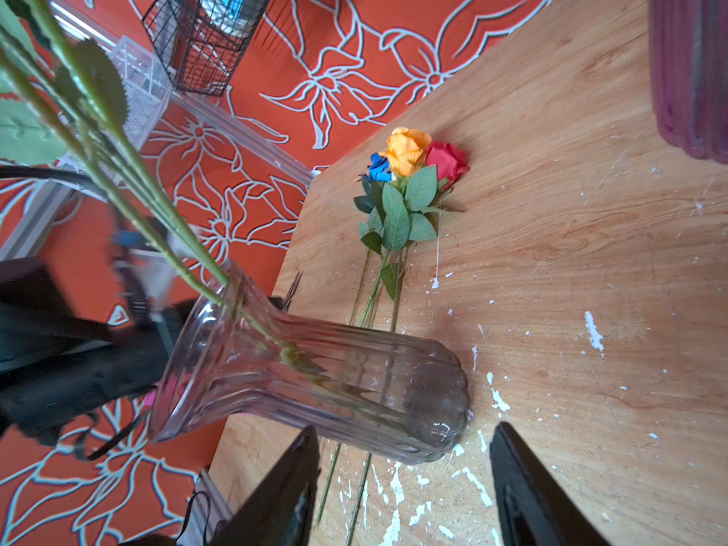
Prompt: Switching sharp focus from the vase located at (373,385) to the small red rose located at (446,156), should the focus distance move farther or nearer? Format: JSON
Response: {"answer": "farther"}

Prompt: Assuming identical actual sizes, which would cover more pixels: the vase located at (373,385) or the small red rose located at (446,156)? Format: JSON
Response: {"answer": "the vase"}

